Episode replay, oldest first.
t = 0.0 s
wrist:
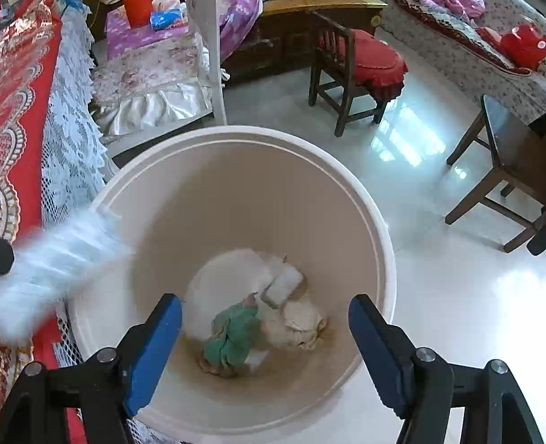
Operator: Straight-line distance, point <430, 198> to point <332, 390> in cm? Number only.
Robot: 120.7
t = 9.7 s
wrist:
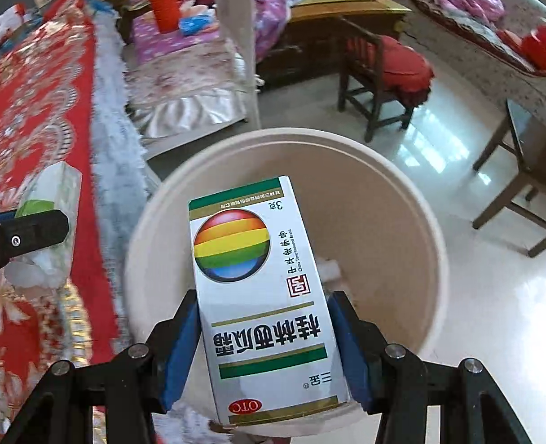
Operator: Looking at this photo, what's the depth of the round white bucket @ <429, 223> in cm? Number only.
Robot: 22.5
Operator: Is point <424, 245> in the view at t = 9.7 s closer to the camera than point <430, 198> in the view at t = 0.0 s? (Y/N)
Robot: Y
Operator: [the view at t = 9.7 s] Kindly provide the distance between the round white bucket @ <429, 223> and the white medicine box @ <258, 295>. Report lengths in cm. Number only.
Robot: 19.1
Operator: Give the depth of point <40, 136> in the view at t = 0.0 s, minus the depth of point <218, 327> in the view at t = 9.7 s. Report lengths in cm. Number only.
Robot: 7.0
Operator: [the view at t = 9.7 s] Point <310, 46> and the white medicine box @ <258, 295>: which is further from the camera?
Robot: point <310, 46>
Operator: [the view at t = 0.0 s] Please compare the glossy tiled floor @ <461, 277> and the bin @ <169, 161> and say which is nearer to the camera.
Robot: bin
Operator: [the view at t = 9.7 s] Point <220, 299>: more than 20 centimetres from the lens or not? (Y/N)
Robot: N
